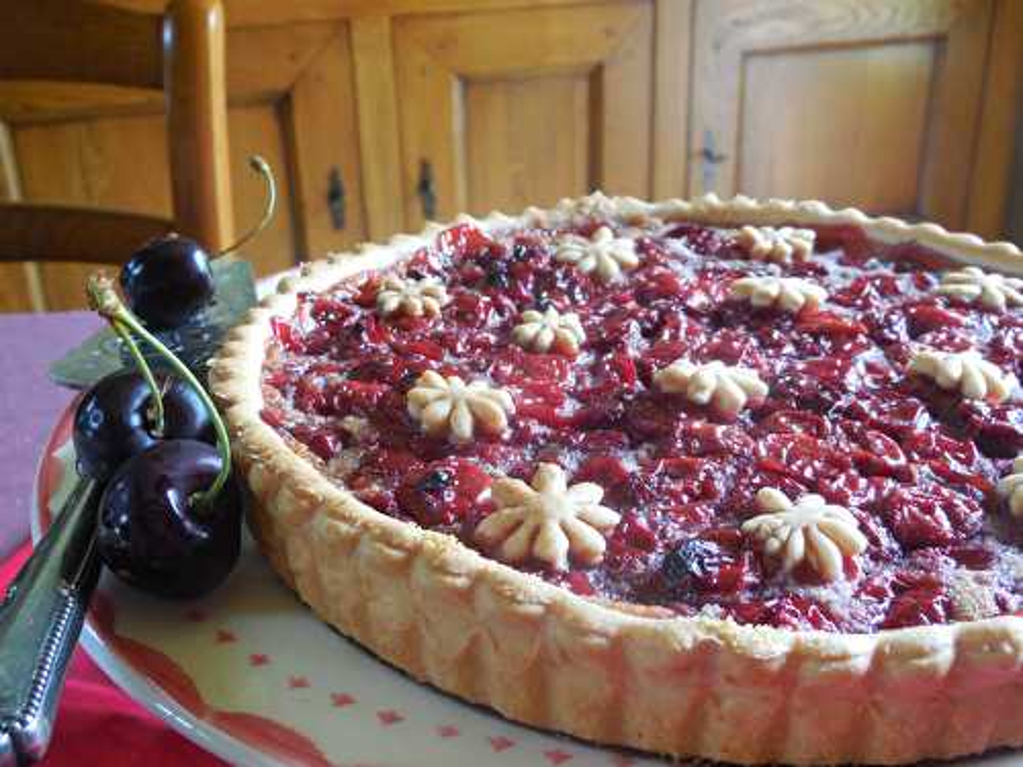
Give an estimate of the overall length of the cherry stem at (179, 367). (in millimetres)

about 41 millimetres

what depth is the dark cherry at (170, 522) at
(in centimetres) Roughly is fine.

about 30 centimetres

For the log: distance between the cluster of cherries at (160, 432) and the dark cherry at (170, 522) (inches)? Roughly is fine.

about 1 inch

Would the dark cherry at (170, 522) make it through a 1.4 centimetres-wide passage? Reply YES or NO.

NO

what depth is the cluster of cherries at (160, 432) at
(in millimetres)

about 318 millimetres

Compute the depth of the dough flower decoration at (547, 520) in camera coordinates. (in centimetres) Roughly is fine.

about 30 centimetres

